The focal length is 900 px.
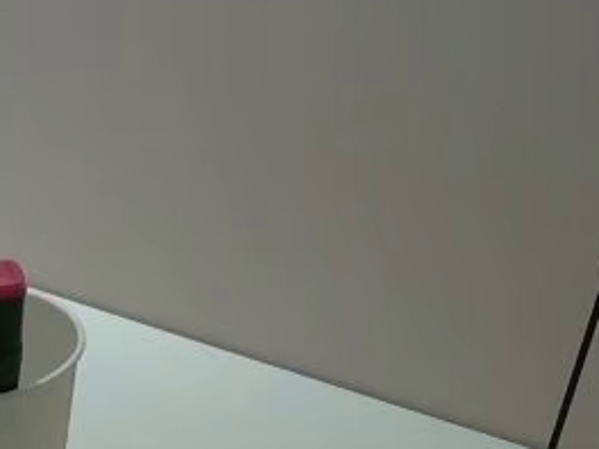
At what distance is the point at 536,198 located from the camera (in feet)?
1.471

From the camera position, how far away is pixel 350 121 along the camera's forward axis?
0.475m

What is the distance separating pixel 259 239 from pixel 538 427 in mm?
190

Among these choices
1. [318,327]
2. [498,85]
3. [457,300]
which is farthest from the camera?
[318,327]

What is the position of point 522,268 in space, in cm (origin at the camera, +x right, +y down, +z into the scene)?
(11.6, 2.3, 46.3)

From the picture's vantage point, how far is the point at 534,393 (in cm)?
48.2

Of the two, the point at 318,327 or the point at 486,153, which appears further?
the point at 318,327

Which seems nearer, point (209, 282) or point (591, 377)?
point (591, 377)

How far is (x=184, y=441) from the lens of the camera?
463 millimetres

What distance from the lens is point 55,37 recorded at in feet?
1.729

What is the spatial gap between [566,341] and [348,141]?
0.510 feet

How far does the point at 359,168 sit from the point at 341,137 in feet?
0.063

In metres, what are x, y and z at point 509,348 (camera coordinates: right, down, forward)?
(0.114, 0.067, 0.480)

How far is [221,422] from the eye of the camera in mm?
481

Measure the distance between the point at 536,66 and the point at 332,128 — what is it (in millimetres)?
109

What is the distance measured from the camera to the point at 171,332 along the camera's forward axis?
0.564 m

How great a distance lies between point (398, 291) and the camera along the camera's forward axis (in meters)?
0.495

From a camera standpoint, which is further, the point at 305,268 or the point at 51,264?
the point at 51,264

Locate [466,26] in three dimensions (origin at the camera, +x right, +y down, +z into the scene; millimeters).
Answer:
(79, -93, 437)

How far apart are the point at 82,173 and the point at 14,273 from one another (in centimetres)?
28.7

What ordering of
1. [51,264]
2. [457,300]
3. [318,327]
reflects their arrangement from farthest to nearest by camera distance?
[51,264], [318,327], [457,300]

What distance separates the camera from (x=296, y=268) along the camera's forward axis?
1.689 ft

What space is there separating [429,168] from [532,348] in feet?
0.364
